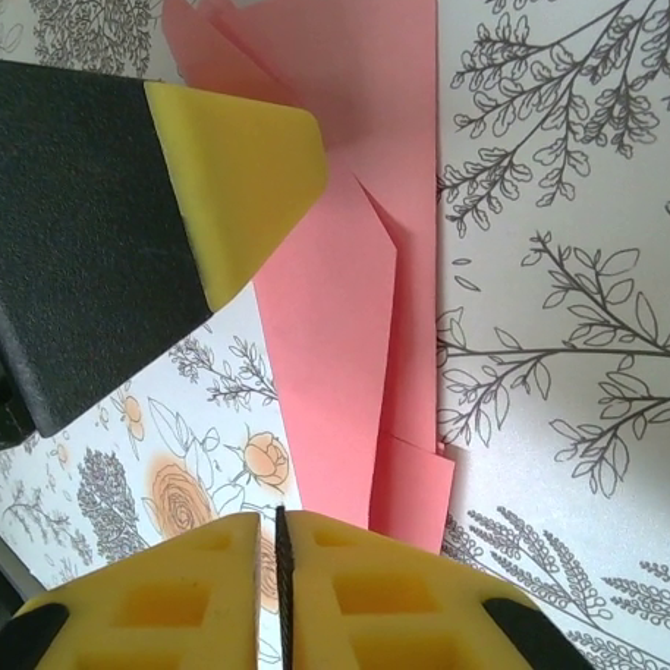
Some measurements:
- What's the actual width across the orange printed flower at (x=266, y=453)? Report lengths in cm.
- 1.7 centimeters
